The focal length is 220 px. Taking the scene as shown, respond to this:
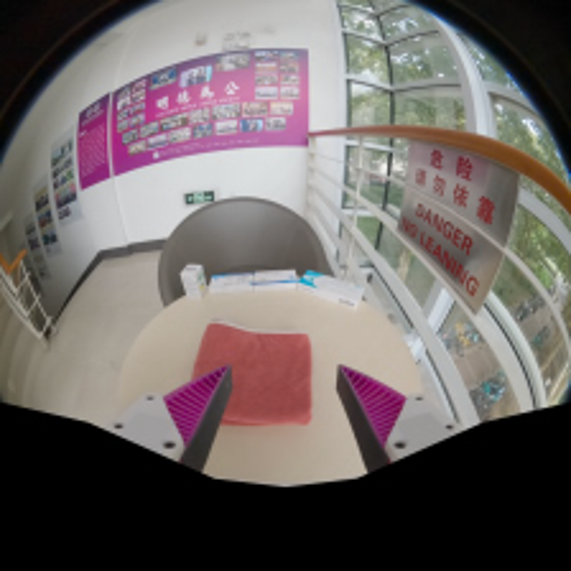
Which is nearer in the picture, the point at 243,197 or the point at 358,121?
the point at 243,197

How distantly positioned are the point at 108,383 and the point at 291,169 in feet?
7.860

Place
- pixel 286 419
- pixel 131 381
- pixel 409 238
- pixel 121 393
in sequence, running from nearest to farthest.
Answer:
pixel 286 419
pixel 121 393
pixel 131 381
pixel 409 238

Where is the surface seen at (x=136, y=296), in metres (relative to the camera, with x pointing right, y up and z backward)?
(-1.345, -0.110, -1.678)

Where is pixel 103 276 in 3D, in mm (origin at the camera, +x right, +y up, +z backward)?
(-2155, 96, -1957)

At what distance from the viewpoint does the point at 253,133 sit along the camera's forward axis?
1.748 metres

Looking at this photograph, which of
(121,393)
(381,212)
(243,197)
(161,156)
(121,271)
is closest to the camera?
(121,393)

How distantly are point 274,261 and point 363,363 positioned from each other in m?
0.859

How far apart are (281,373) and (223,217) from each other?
0.947m

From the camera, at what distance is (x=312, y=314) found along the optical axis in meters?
0.487

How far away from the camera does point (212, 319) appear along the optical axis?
471mm

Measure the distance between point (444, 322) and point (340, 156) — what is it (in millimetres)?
1841

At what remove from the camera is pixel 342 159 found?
1.938 meters

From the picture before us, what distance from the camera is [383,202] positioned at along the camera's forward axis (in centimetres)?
241.5

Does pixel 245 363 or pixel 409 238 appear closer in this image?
pixel 245 363

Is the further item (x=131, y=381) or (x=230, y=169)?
(x=230, y=169)

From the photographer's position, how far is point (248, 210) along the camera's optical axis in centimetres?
110.3

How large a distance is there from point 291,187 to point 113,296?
6.898 ft

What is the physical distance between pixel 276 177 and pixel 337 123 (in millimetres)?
853

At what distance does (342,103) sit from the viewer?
61.89 inches

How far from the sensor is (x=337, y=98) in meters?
1.542

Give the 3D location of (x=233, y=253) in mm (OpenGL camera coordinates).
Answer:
(-275, 163, -1140)

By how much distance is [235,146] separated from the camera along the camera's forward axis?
181.2cm
